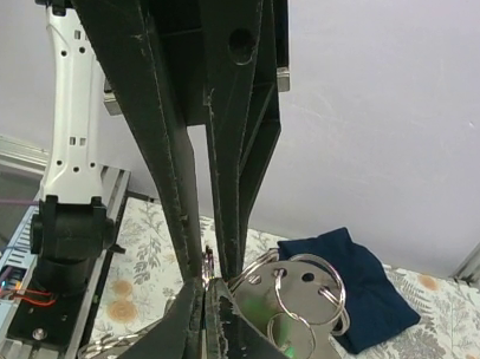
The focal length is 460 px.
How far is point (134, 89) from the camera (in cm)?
14.5
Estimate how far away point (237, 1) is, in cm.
13.0
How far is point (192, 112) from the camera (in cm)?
15.5
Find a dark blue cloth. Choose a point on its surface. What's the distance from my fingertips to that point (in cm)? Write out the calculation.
Where the fingertips would meet: pixel (206, 287), depth ≈ 14.9 cm
Dark blue cloth: pixel (378, 312), depth ≈ 70.9 cm
Ahead = object depth - fingertip depth = 70.9 - 14.9 = 56.0 cm
Right of the fingertips ≈ 26.2 cm
Down from the fingertips ≈ 10.9 cm
Straight-line distance = √(ahead² + right² + down²) = √(56.0² + 26.2² + 10.9²) = 62.8 cm
